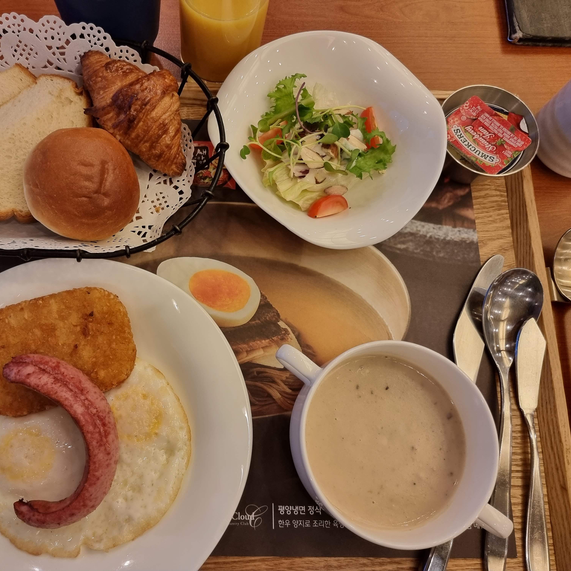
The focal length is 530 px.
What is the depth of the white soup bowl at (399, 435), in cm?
31.2
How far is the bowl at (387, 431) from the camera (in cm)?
31.2
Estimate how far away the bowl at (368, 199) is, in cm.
36.3
